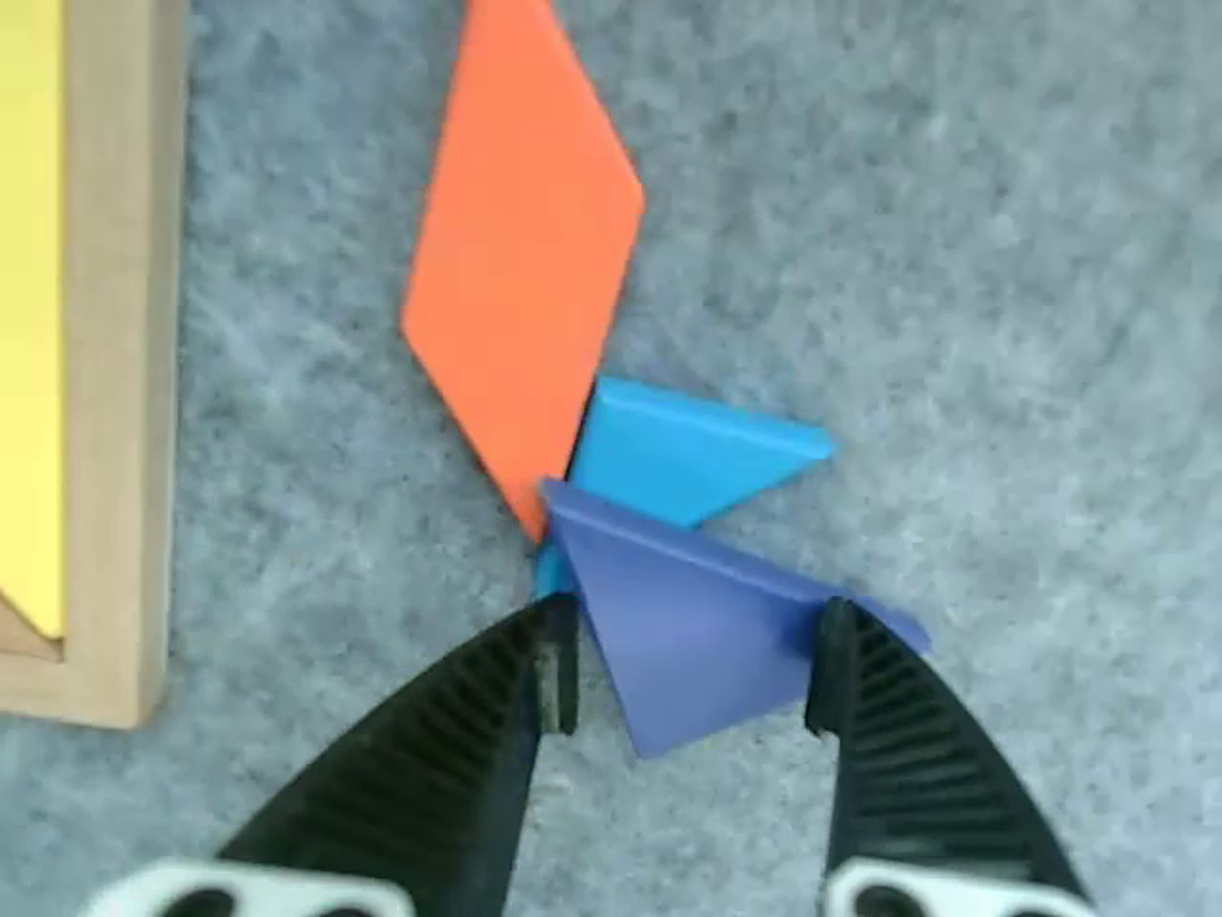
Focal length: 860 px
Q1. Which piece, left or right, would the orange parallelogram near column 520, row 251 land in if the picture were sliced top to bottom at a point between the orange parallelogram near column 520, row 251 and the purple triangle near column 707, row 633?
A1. left

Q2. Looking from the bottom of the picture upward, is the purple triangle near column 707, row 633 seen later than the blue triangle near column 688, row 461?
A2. no

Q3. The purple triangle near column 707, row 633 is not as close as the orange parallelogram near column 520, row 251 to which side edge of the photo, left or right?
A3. left

